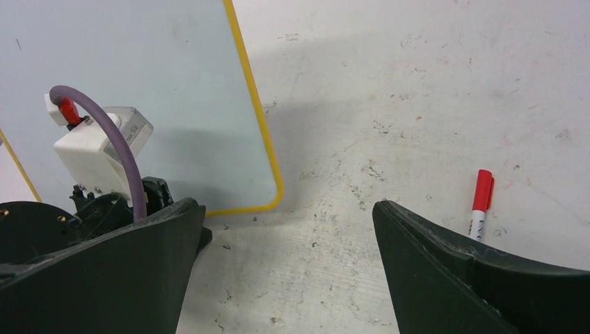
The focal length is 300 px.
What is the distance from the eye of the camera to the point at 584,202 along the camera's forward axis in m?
0.255

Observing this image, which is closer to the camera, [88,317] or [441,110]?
[88,317]

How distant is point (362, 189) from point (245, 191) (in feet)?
0.409

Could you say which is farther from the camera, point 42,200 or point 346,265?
point 42,200

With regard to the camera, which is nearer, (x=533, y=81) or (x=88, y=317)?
(x=88, y=317)

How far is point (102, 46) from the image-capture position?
0.283 meters

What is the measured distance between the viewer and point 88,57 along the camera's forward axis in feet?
0.955

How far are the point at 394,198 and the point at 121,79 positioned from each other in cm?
29.6

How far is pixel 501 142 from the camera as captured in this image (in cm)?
30.1

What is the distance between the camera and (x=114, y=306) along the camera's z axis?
0.248 ft

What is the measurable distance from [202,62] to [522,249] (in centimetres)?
32.2

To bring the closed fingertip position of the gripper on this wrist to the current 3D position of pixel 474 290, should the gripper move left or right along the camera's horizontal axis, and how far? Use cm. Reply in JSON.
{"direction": "right", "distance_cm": 4.4}

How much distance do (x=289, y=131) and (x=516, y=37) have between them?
291 millimetres

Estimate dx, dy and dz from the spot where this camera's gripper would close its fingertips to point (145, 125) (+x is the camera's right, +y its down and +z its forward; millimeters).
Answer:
(-110, -50, 82)

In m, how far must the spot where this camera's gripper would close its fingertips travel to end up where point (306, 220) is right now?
0.184

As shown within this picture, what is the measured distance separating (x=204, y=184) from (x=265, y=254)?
0.099 meters

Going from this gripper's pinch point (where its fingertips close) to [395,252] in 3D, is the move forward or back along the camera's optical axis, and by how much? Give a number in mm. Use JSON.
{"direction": "back", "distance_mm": 32}

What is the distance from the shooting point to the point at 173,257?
11.3 cm

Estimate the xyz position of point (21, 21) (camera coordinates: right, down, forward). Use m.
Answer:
(-0.262, -0.140, 0.289)

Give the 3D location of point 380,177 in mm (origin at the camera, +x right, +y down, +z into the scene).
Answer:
(95, 11, 324)

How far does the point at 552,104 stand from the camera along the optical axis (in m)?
0.302

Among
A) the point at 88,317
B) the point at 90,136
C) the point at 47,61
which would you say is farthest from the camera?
the point at 47,61

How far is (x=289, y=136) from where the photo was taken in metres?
0.388

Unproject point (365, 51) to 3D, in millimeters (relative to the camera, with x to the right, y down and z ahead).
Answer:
(101, -159, 416)

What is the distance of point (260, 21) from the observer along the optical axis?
527 mm

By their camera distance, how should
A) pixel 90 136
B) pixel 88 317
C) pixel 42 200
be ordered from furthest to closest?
1. pixel 42 200
2. pixel 90 136
3. pixel 88 317

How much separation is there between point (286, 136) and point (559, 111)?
0.289 m
